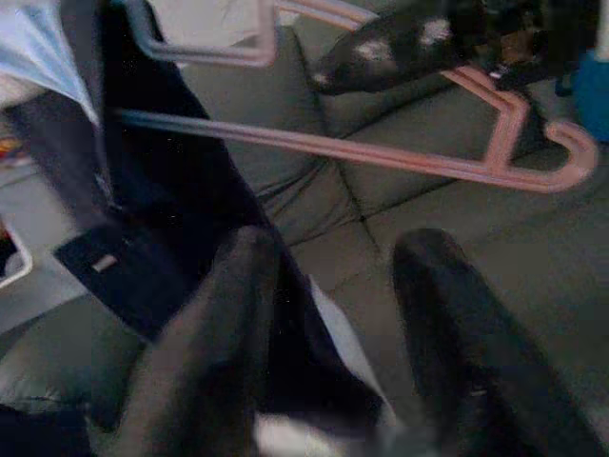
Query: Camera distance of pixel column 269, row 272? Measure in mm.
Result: ~81 mm
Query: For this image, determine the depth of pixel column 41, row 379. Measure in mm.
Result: ~629 mm
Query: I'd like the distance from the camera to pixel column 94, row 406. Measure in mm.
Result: ~634 mm
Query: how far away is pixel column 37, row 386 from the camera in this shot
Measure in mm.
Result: ~623 mm
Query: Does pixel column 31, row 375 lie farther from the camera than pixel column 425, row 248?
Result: yes
